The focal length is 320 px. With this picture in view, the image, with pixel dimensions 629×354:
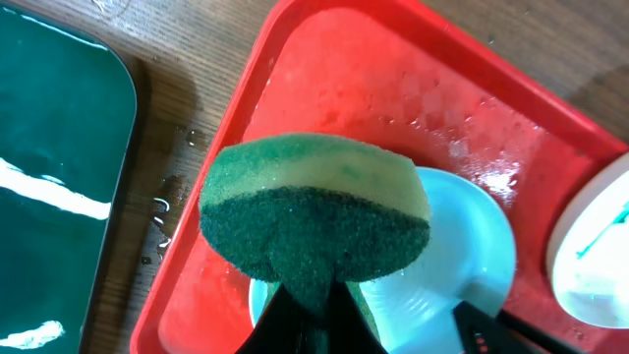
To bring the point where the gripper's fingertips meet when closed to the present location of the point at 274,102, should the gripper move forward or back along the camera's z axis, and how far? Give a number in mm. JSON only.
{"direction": "forward", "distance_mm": 87}

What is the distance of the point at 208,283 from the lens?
219mm

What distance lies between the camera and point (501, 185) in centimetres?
22.3

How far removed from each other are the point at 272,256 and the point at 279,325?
0.062 feet

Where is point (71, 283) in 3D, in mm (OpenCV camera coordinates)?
(-157, 68, 203)

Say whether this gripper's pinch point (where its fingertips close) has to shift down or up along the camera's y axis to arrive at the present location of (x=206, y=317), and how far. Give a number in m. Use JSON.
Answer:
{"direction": "down", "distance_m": 0.066}

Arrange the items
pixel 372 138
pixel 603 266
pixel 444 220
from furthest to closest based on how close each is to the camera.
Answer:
pixel 603 266 → pixel 444 220 → pixel 372 138

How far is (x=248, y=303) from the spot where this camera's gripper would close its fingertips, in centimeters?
15.2

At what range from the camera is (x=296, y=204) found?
0.075m

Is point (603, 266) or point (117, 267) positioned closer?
point (117, 267)

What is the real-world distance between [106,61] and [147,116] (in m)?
0.033

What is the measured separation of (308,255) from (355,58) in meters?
0.135

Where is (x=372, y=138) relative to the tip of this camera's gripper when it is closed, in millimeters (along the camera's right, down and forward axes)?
(37, -59, 103)

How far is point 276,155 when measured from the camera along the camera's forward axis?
0.080 meters

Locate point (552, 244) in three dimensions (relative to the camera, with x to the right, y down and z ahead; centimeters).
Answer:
(17.5, 4.9, 23.3)

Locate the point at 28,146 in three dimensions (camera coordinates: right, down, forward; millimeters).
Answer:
(-156, -18, 171)

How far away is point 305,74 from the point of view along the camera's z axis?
179 mm

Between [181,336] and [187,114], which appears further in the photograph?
[181,336]

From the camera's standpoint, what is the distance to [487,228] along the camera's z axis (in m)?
0.224

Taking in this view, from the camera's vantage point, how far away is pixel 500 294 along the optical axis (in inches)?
9.26

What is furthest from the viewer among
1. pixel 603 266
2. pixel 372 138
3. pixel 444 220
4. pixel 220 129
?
pixel 603 266

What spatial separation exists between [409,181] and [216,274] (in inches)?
6.82

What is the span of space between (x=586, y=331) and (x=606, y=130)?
0.640 ft

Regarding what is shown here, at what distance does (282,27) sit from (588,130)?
0.658 ft

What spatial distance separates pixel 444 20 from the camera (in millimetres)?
165

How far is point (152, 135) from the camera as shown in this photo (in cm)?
18.1

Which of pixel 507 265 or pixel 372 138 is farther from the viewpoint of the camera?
pixel 507 265
